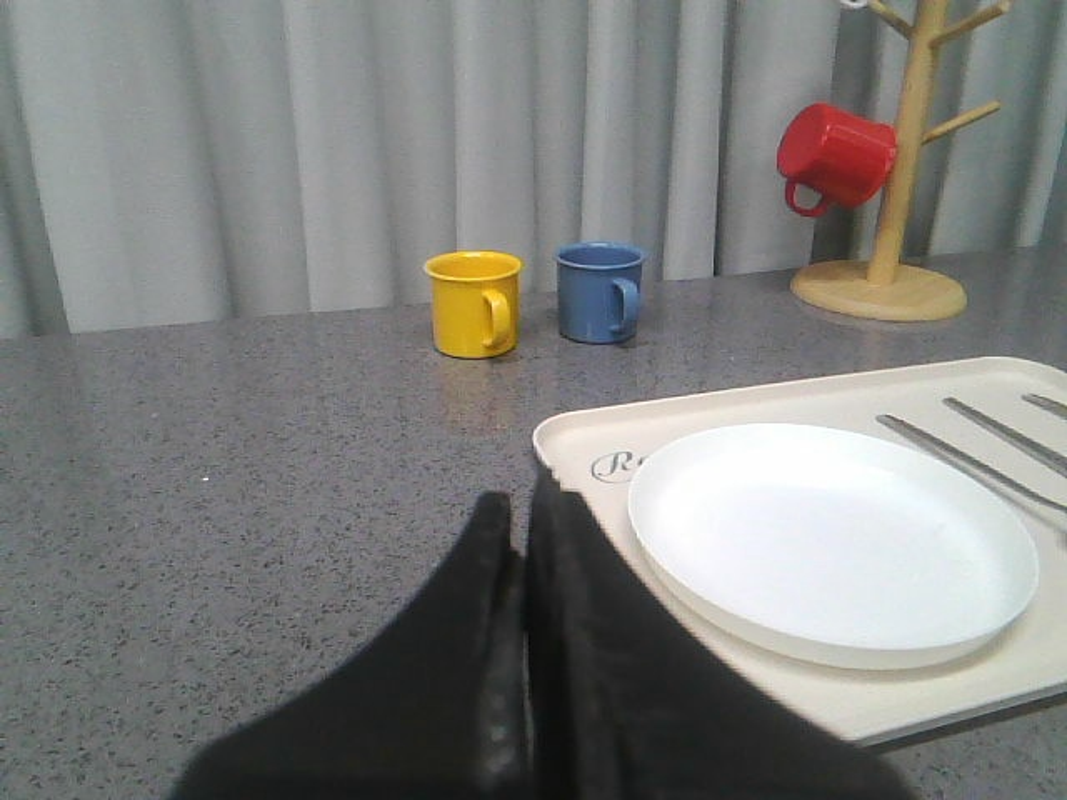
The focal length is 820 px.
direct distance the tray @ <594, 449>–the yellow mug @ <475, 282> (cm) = 18.0
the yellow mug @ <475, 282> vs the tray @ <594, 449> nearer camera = tray
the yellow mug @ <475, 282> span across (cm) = 6.7
